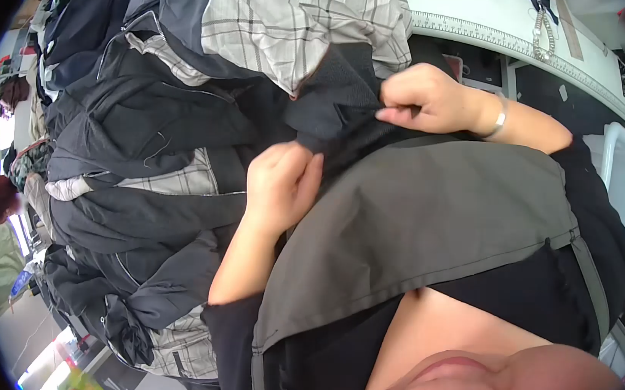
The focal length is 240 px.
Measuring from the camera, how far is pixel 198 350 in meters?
0.37

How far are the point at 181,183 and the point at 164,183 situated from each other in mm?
32

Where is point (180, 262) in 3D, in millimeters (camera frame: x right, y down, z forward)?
(-224, 113, 339)

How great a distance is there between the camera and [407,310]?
6.74 inches

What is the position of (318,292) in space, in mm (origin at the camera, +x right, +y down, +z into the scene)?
(4, 72, 164)

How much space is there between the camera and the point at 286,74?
190 millimetres

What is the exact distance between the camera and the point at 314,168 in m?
0.24

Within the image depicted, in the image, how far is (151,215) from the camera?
31.0 cm

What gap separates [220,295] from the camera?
0.30 meters

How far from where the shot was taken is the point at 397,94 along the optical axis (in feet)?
0.65

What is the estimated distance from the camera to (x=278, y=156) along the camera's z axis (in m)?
0.23

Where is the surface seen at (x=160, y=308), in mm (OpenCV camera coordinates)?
(-264, 193, 306)

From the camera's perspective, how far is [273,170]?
0.23 meters
